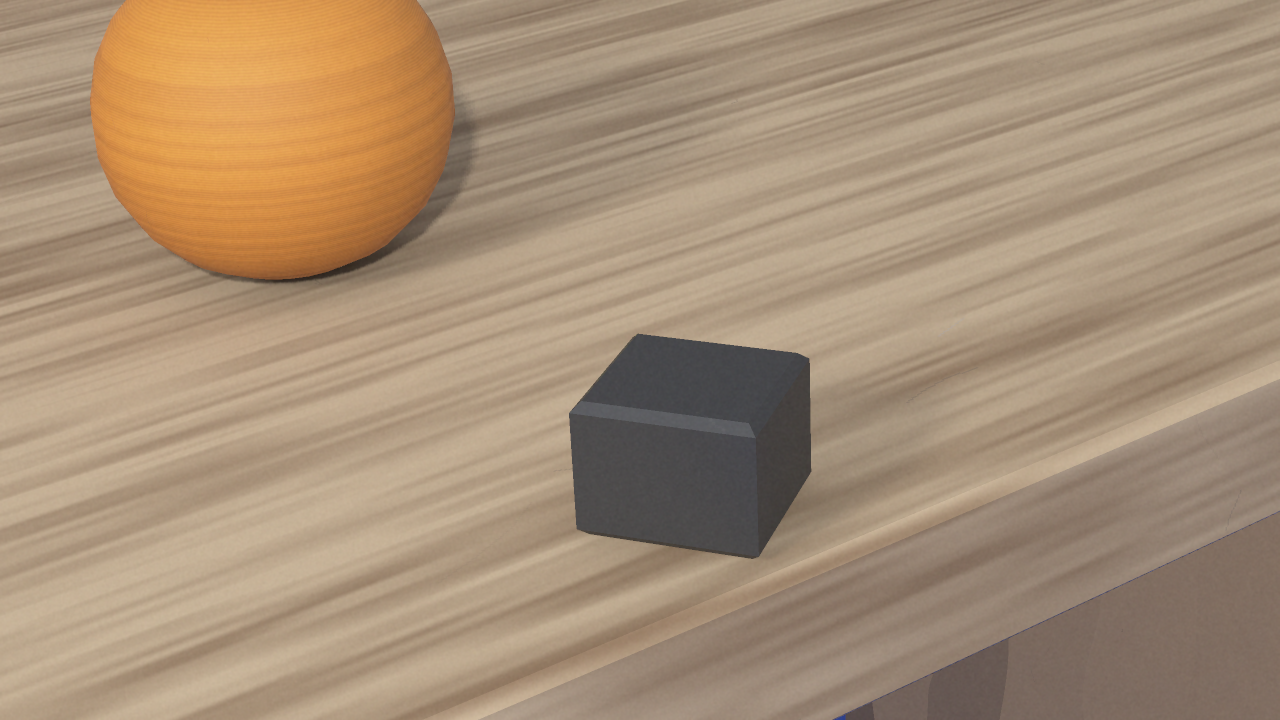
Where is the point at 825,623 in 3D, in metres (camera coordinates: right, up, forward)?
(0.027, -0.038, 0.339)

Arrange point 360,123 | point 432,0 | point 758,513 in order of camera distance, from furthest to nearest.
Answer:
point 432,0 → point 360,123 → point 758,513

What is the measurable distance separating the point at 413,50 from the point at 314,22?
0.020 metres

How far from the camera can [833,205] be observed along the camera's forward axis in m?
0.453

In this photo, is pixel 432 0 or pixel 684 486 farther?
pixel 432 0

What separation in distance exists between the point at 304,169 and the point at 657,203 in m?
0.084

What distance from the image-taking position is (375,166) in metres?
0.406

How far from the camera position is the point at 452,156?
19.12 inches

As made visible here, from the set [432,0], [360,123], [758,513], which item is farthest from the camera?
[432,0]

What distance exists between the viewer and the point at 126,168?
408 mm

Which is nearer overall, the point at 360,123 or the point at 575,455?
the point at 575,455

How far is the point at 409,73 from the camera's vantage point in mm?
409

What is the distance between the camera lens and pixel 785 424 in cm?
33.8

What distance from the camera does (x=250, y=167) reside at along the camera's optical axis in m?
0.398

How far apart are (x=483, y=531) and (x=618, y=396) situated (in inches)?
1.21

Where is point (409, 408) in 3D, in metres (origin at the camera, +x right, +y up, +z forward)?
(-0.038, -0.008, 0.383)

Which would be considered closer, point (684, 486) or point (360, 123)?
point (684, 486)

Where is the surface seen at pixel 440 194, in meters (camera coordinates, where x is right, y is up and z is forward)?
(-0.040, 0.033, 0.467)

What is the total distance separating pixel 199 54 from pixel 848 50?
18.6cm

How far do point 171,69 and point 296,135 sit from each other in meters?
0.024

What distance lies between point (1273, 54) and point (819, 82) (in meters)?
0.102

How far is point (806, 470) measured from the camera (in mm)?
352

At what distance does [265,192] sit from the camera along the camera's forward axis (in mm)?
400
